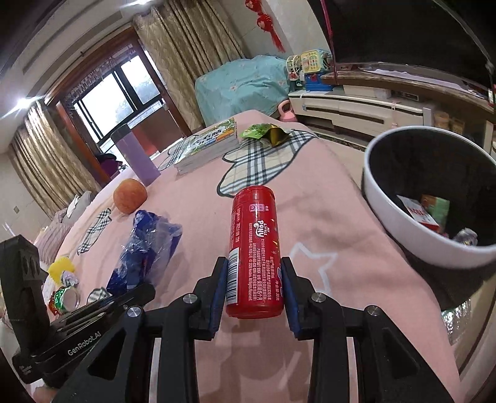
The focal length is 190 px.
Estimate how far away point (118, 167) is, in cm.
273.4
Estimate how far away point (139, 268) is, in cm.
14.7
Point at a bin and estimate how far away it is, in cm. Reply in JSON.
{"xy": [410, 161], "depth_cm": 19.6}
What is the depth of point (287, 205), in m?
0.210
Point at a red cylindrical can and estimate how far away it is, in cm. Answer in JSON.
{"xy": [254, 295], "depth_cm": 9.0}
